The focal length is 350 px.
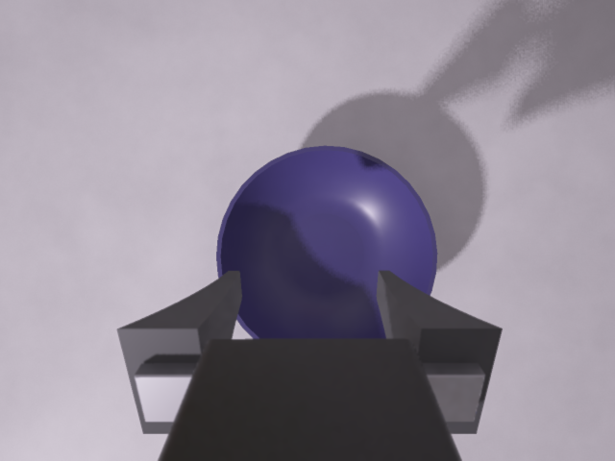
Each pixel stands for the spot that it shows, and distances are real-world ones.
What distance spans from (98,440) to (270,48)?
0.330 m

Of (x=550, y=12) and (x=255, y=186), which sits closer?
(x=255, y=186)

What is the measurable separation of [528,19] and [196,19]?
263 millimetres

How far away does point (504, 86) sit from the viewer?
0.274 meters

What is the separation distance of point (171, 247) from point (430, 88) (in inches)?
9.34

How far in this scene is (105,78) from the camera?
27.7cm

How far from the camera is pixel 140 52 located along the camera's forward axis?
27.7 cm

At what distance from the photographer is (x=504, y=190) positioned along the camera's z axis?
27.0 cm

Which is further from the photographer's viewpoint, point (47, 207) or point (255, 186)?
point (47, 207)

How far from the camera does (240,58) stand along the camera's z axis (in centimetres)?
27.6

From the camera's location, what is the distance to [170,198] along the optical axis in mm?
272

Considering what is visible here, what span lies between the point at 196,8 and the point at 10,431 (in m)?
0.358

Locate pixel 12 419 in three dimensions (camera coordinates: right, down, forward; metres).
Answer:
(-0.224, 0.144, 0.265)

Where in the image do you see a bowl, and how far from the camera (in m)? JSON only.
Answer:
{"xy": [323, 244], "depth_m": 0.265}

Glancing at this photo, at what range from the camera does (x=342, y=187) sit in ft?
0.845

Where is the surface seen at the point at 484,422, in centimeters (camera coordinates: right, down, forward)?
(13.3, 14.4, 26.2)

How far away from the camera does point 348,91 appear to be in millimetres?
275
